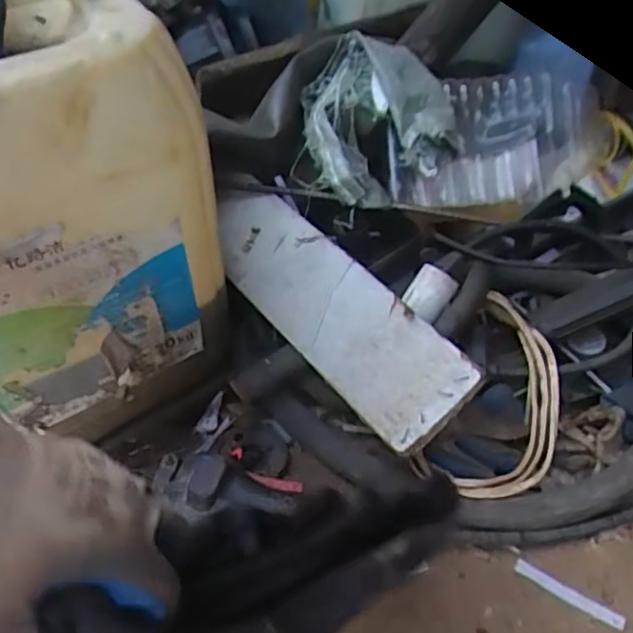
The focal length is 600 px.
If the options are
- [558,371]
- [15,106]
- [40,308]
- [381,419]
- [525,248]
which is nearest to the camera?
[15,106]

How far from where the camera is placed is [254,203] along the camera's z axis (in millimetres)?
626

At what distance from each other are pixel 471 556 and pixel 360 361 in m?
0.19

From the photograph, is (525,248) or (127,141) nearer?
(127,141)

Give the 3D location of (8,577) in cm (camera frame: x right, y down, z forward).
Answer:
(-11.9, 10.1, 23.3)

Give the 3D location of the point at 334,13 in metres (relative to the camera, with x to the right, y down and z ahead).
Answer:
(0.021, -0.365, 0.727)

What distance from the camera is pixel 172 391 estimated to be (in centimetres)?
60.1

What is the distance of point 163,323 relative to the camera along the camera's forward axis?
0.53 m

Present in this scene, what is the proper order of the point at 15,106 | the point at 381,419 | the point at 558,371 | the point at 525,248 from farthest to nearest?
1. the point at 525,248
2. the point at 558,371
3. the point at 381,419
4. the point at 15,106

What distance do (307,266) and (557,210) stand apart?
11.07 inches

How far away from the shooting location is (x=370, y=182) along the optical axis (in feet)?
1.88

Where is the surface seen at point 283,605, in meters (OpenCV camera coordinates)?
(-0.019, 0.167, 0.348)

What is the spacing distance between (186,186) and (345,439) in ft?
0.96

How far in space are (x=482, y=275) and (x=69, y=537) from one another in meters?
0.44

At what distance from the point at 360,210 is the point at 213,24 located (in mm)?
299

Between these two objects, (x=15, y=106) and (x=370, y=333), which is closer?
(x=15, y=106)

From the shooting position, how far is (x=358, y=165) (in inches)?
22.27

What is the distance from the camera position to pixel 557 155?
672 mm

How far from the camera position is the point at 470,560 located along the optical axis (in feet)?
1.69

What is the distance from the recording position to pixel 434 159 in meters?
0.60

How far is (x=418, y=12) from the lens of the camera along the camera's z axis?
2.121 feet

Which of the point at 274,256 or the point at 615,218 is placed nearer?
the point at 274,256

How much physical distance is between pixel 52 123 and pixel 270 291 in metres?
0.26
